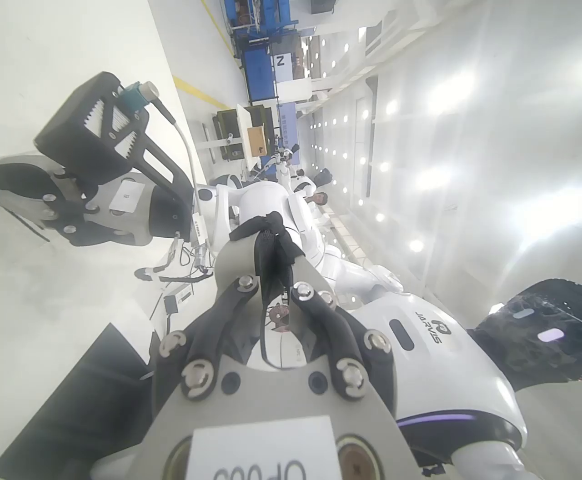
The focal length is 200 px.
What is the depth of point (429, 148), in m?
4.078
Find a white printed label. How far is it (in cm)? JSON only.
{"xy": [298, 449], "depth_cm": 4.6}
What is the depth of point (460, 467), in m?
0.336
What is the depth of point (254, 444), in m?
0.047
